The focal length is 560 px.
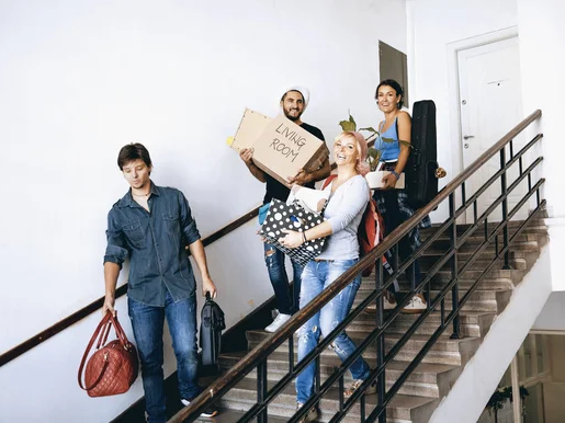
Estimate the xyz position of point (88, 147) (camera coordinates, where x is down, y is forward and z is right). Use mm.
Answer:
(-337, 2966, -1021)

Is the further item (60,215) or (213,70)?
(213,70)

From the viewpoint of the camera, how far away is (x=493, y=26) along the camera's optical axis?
204 inches

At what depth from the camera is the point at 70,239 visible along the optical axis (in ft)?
9.39

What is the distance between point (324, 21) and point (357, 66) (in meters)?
0.57

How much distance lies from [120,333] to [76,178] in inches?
33.2

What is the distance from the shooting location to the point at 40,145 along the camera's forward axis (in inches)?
109

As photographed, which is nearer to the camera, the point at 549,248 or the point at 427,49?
the point at 549,248

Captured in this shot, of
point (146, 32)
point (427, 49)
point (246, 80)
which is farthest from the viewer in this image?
point (427, 49)

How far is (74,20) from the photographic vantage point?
2.94 m

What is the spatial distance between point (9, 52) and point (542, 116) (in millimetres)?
3135

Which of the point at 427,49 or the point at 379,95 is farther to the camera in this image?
the point at 427,49

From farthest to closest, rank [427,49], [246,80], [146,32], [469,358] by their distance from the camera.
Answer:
[427,49] → [246,80] → [146,32] → [469,358]

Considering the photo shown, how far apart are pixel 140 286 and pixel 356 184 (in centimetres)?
116

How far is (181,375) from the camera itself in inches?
107

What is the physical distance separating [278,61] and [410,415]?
279cm

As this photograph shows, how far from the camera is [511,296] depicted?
3.07 m

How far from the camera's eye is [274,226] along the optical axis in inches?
89.4

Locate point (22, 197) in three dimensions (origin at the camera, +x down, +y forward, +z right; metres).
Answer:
(-0.07, 2.69, -1.24)

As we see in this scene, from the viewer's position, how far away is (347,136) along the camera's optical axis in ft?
7.96

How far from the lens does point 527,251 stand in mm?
3289

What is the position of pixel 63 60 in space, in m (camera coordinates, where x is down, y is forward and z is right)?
(-0.77, 2.87, -1.12)

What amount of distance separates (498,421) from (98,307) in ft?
18.6
